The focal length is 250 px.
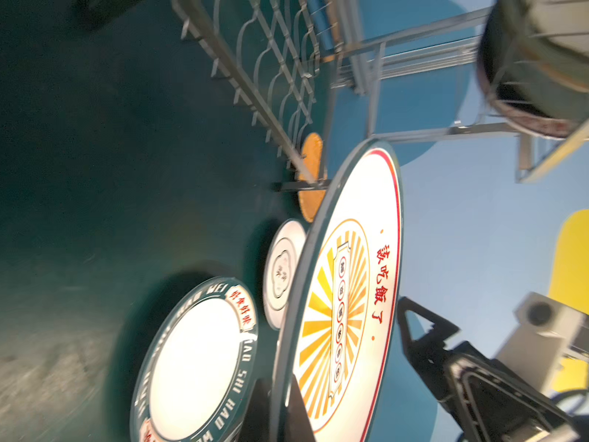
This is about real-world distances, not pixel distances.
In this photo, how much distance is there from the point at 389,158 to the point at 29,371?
0.26 m

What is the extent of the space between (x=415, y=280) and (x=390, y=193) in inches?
22.11

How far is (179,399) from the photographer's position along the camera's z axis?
24.2cm

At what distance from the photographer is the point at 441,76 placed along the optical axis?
25.83 inches

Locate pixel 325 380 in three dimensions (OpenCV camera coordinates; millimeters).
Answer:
(18, 89, 143)

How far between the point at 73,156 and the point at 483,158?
2.441ft

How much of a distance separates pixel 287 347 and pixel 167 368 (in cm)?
22.7

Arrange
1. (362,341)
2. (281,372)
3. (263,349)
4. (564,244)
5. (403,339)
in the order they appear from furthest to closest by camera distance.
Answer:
(564,244) → (263,349) → (403,339) → (362,341) → (281,372)

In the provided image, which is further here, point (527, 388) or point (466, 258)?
point (466, 258)

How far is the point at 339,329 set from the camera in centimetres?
15.7

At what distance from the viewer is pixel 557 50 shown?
0.22 meters

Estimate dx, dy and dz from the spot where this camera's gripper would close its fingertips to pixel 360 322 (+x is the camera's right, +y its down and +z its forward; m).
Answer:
(0.060, 0.016, 0.106)

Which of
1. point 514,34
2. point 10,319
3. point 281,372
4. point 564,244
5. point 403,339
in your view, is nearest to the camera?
point 281,372

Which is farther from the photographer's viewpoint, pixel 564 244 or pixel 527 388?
pixel 564 244

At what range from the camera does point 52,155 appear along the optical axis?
148 mm

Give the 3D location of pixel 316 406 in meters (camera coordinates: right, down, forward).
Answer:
(0.012, 0.099, 0.135)

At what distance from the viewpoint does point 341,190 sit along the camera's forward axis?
9.4 centimetres

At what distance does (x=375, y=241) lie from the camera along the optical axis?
0.620 ft

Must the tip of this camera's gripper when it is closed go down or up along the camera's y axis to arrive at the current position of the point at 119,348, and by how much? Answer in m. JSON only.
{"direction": "down", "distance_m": 0.041}

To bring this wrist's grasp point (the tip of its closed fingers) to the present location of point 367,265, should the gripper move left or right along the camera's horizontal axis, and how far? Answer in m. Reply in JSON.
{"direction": "right", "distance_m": 0.063}

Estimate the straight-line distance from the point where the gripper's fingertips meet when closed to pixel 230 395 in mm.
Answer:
293

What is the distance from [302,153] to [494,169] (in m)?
0.45

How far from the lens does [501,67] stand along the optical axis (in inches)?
10.32

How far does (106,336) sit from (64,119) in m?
0.15

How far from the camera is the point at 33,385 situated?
0.450ft

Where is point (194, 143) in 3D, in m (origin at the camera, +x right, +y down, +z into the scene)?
(-0.106, -0.074, 0.258)

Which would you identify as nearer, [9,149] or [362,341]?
[9,149]
